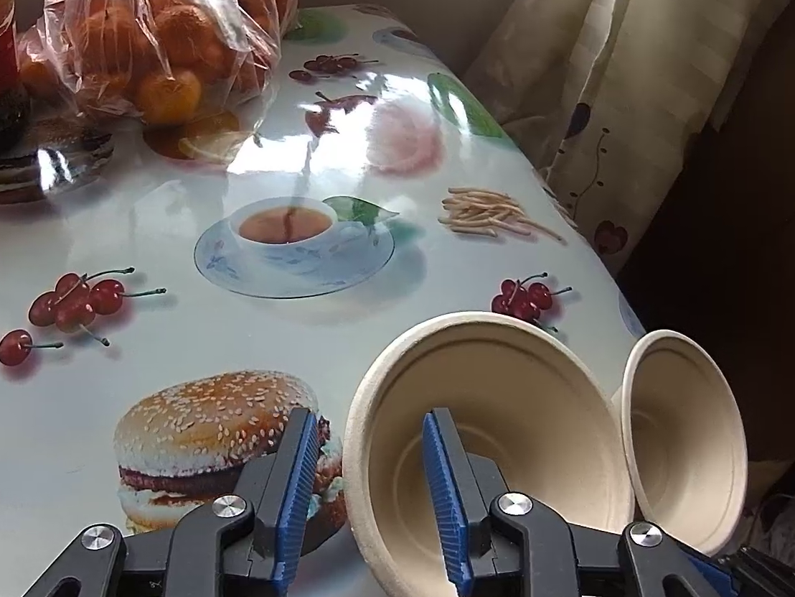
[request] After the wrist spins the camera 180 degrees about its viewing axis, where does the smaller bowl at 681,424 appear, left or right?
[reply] left
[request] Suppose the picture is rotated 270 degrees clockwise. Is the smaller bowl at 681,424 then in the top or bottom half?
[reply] top
